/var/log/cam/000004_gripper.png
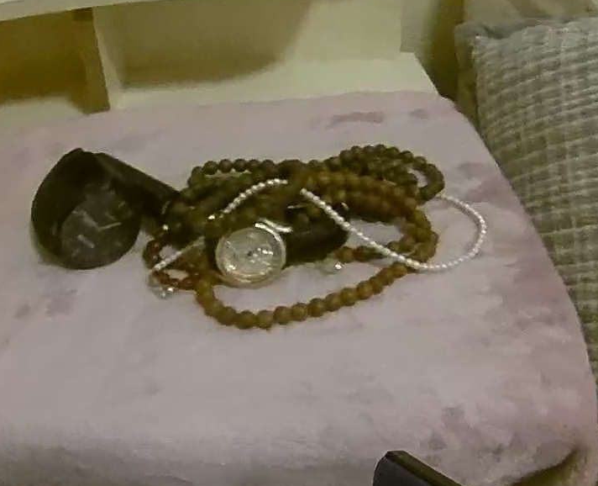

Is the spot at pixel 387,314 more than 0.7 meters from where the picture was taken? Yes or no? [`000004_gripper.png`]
No.
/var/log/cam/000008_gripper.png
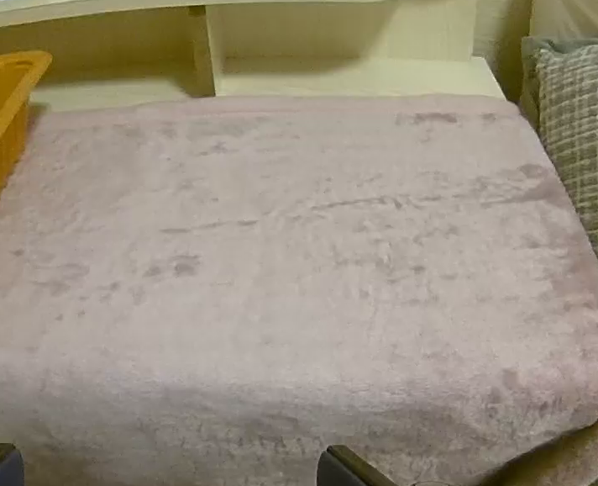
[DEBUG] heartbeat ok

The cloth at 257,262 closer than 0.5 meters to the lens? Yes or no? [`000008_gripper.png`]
Yes.
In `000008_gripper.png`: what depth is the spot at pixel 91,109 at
Roughly 0.467 meters.
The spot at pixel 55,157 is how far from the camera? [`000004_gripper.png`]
Roughly 0.370 meters.
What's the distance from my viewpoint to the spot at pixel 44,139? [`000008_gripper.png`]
Roughly 0.442 meters.
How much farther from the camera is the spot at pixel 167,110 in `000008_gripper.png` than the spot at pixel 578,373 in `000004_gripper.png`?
0.208 meters.
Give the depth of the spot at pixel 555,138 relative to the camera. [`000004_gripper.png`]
Roughly 0.326 meters.
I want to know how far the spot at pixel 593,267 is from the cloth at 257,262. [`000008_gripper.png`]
Roughly 0.197 meters.
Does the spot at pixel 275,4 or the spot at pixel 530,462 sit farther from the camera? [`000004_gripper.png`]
The spot at pixel 275,4.
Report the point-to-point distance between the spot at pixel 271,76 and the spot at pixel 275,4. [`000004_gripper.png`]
Roughly 0.059 meters.
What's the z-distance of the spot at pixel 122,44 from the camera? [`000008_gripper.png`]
Roughly 0.525 meters.
